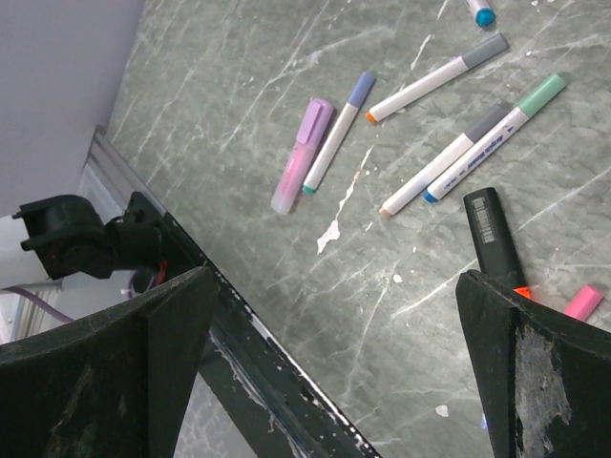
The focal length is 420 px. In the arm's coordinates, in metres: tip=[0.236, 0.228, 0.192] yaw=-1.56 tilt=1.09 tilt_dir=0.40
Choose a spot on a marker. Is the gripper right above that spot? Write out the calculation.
Marker: pixel (482, 52)
Going straight down, the gripper lands at: (497, 272)
Gap right in the picture ~ -0.001 m
Gap up in the picture ~ 0.159 m
Picture right, in the arm's axes = (cos(yaw), sin(yaw)) = (cos(-1.56), sin(-1.56)) = (0.011, -1.000)
Picture up, in the arm's axes = (-sin(yaw), cos(yaw)) = (1.000, 0.011)
Move = gap right * picture right + gap up * picture up = -0.001 * (0.011, -1.000) + 0.159 * (1.000, 0.011) = (0.159, 0.003) m
Goal = tip + move = (0.236, 0.228) + (0.159, 0.003) = (0.395, 0.231) m
Distance to move = sqrt(0.159**2 + 0.003**2) = 0.159 m
Lined up (within 0.02 m)? 0.159 >= 0.02, so no
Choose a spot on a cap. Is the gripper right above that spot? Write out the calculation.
Cap: pixel (533, 102)
Going straight down, the gripper lands at: (497, 272)
Gap right in the picture ~ 0.031 m
Gap up in the picture ~ 0.114 m
Picture right, in the arm's axes = (cos(yaw), sin(yaw)) = (cos(-1.56), sin(-1.56)) = (0.011, -1.000)
Picture up, in the arm's axes = (-sin(yaw), cos(yaw)) = (1.000, 0.011)
Move = gap right * picture right + gap up * picture up = 0.031 * (0.011, -1.000) + 0.114 * (1.000, 0.011) = (0.114, -0.030) m
Goal = tip + move = (0.236, 0.228) + (0.114, -0.030) = (0.350, 0.198) m
Distance to move = sqrt(0.114**2 + (-0.030)**2) = 0.118 m
Lined up (within 0.02 m)? 0.118 >= 0.02, so no
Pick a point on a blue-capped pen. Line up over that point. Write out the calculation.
Blue-capped pen: pixel (365, 85)
Going straight down, the gripper lands at: (497, 272)
Gap right in the picture ~ -0.106 m
Gap up in the picture ~ 0.163 m
Picture right, in the arm's axes = (cos(yaw), sin(yaw)) = (cos(-1.56), sin(-1.56)) = (0.011, -1.000)
Picture up, in the arm's axes = (-sin(yaw), cos(yaw)) = (1.000, 0.011)
Move = gap right * picture right + gap up * picture up = -0.106 * (0.011, -1.000) + 0.163 * (1.000, 0.011) = (0.162, 0.108) m
Goal = tip + move = (0.236, 0.228) + (0.162, 0.108) = (0.398, 0.336) m
Distance to move = sqrt(0.162**2 + 0.108**2) = 0.195 m
Lined up to begin with (within 0.02 m)? 0.195 >= 0.02, so no
